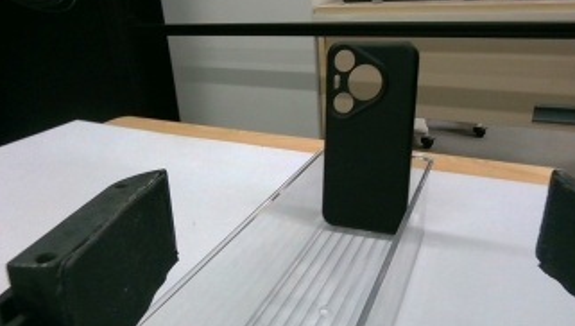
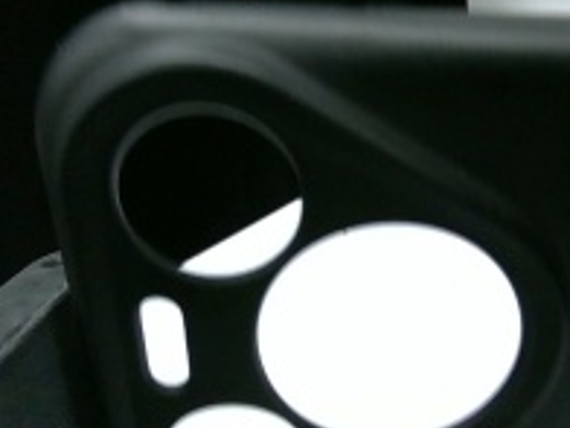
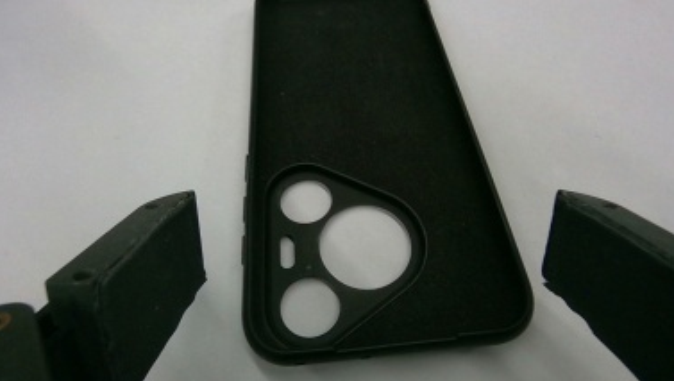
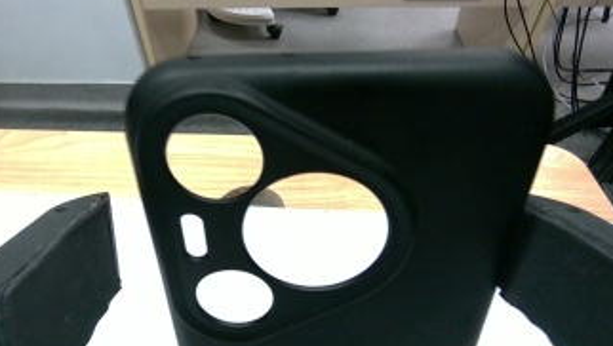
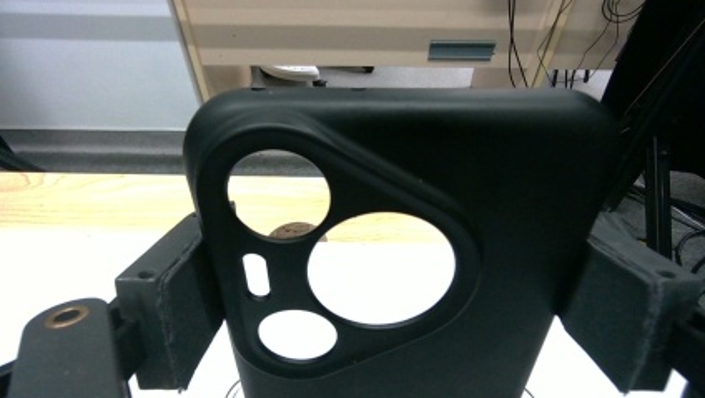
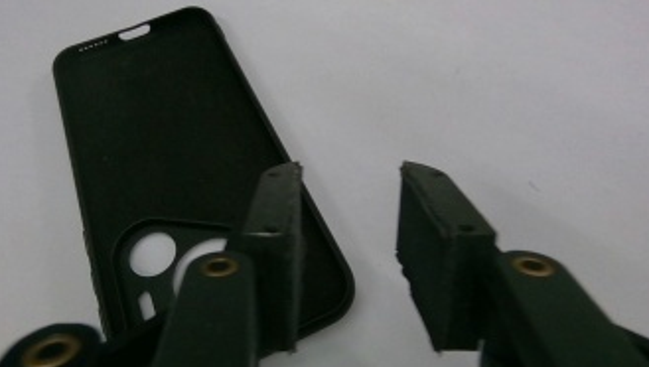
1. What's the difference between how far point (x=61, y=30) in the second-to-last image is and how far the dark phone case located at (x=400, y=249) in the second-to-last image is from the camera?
89.2 cm
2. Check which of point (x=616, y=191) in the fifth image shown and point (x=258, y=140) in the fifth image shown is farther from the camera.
point (x=616, y=191) in the fifth image shown
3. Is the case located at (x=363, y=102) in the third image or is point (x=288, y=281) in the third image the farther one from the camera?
the case located at (x=363, y=102) in the third image
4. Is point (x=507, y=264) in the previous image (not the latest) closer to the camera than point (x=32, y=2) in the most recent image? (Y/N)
Y
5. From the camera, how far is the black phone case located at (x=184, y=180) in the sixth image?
17.0 cm
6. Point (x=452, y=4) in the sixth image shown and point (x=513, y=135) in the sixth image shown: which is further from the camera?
point (x=452, y=4) in the sixth image shown
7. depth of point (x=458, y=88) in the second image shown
6.5 cm
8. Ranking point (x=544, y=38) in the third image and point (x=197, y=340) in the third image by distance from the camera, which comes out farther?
point (x=544, y=38) in the third image
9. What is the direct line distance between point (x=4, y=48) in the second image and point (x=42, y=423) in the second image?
129.2 cm
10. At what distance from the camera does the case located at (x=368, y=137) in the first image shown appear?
32.5 cm
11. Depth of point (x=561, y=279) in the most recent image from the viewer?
6.7 cm
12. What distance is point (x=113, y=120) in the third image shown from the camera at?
15.4 cm
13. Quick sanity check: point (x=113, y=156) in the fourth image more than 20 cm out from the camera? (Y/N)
Y
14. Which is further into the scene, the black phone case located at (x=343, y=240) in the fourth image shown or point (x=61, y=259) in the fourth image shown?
the black phone case located at (x=343, y=240) in the fourth image shown
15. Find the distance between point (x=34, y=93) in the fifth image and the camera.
129.3 cm
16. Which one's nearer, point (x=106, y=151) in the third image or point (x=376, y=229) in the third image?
point (x=376, y=229) in the third image
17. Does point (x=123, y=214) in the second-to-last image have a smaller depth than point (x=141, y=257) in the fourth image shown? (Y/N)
N
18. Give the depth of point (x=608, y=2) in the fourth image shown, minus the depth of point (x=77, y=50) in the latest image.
99.8 cm
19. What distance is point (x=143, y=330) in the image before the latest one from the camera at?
6.4 cm
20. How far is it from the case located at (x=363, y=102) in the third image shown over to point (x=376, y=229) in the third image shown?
5.5 cm
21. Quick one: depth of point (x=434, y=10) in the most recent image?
21.5 cm
